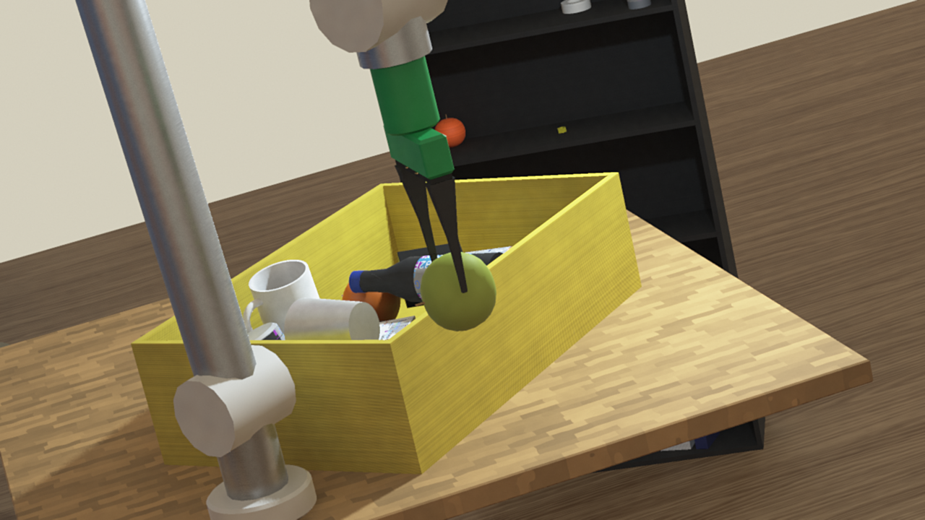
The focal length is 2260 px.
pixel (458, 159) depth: 4.60 meters.
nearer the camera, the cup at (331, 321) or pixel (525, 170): The cup at (331, 321).
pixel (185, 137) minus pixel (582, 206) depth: -0.48 meters.
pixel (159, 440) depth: 2.90 meters.
